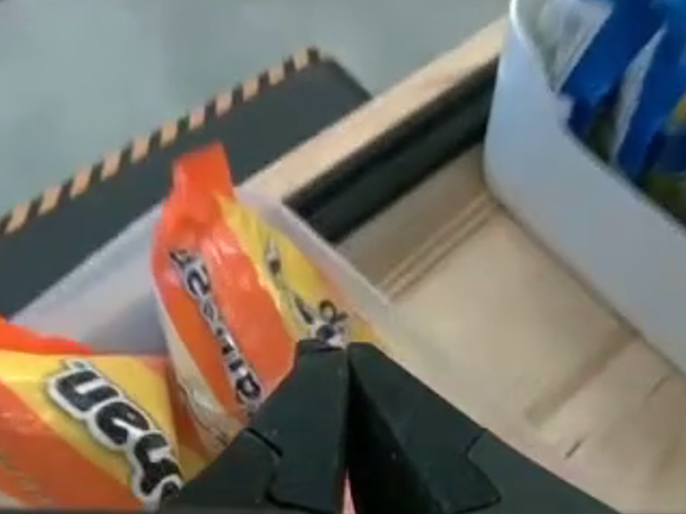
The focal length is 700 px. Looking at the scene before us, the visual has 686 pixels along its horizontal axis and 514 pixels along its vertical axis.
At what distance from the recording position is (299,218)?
256 mm

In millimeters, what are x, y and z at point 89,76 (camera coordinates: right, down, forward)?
(-529, -376, 1407)

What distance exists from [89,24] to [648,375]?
1493mm

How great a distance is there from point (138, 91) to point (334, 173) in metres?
1.242

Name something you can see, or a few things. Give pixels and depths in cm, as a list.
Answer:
- orange packets (218,325): 13.5 cm

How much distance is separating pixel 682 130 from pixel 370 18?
1.421 m

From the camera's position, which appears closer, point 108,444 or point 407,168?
point 108,444

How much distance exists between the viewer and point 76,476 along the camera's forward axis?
0.125 m

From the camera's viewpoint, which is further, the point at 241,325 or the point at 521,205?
the point at 521,205

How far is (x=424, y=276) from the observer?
0.872 ft

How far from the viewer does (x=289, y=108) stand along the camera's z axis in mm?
1398

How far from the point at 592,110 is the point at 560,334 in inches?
3.26

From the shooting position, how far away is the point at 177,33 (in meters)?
1.479

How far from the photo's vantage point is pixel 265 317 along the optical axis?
13.4cm

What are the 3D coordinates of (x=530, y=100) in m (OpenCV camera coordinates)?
(0.060, -0.051, 0.232)

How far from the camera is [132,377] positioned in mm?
138

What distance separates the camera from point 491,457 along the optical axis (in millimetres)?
70
